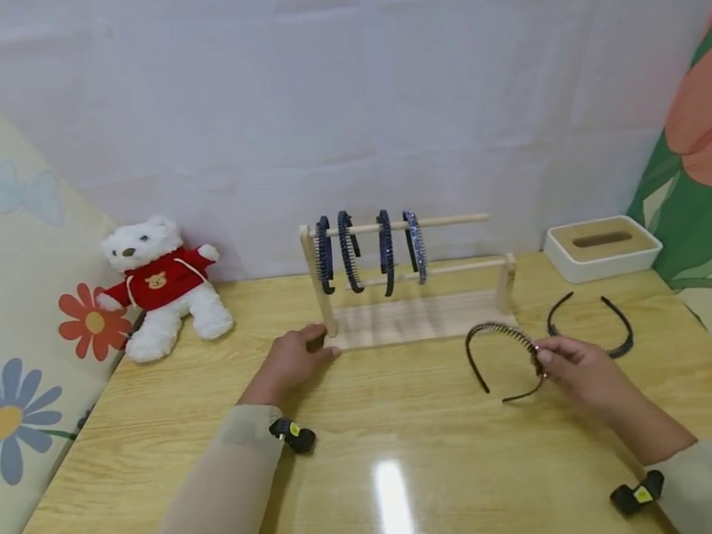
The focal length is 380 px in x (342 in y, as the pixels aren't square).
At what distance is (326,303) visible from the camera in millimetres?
618

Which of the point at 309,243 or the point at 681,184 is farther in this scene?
the point at 681,184

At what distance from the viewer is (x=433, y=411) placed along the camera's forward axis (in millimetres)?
548

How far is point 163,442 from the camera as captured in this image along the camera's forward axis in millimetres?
577

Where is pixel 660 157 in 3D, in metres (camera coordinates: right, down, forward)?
(0.540, -0.214, 0.620)

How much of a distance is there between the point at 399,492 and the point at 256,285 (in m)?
0.512

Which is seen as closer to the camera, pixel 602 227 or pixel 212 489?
pixel 212 489

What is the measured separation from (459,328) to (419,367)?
10.0cm

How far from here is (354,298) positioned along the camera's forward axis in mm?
742

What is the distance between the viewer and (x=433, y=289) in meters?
0.719

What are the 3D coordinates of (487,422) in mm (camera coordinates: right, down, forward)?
(188, 244, 522)

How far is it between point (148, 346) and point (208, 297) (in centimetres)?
12.6

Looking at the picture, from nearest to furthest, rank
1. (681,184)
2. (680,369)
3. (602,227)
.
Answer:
(680,369) → (681,184) → (602,227)

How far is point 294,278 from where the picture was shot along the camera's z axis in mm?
837

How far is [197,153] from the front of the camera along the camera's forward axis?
2.156 ft

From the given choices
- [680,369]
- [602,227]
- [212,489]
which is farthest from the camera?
[602,227]

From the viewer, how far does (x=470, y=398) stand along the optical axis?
556 mm

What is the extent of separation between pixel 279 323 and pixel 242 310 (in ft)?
0.280

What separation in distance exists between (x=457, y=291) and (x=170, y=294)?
0.527 m

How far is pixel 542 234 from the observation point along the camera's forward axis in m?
0.749

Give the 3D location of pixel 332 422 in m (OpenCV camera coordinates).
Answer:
(-0.033, 0.250, 0.561)

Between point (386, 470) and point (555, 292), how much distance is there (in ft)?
1.470

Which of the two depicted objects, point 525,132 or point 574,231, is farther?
point 574,231
